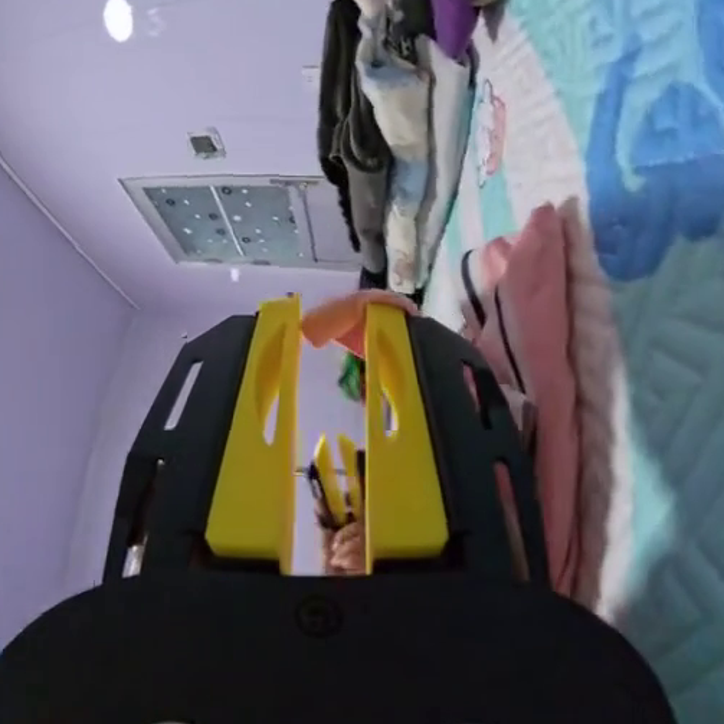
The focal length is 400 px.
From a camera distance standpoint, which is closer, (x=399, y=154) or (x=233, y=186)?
(x=399, y=154)

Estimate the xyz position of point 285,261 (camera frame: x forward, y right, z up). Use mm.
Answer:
(1961, -381, 502)

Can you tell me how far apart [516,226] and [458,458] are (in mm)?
156

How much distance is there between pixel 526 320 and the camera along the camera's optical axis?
0.140 m

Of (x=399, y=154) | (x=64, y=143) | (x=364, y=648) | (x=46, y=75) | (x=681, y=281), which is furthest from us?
(x=64, y=143)

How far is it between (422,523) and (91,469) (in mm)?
2874

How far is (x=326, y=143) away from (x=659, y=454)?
38.3 cm

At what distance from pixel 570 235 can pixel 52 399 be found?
8.415ft

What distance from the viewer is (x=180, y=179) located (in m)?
1.413

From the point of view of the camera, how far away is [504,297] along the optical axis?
15.1 cm

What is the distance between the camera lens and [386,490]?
7.2cm

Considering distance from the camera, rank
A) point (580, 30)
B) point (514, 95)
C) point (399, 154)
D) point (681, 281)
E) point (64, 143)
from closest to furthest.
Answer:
point (681, 281) → point (580, 30) → point (514, 95) → point (399, 154) → point (64, 143)

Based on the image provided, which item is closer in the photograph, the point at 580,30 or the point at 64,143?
the point at 580,30

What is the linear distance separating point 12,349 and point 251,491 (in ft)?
7.546

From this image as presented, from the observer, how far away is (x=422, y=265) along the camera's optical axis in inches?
17.76

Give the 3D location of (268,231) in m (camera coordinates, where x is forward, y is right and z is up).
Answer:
(1.729, -0.420, 0.586)

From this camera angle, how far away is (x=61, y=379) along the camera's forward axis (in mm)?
1957

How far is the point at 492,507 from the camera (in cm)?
7.0

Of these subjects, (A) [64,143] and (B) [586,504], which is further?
(A) [64,143]

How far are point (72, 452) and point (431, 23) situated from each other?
2.745m

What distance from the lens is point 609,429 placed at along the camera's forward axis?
0.109 meters

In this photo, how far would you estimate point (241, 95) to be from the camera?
3.455 feet

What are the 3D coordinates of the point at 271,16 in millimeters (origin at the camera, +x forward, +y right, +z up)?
(808, -228, 904)
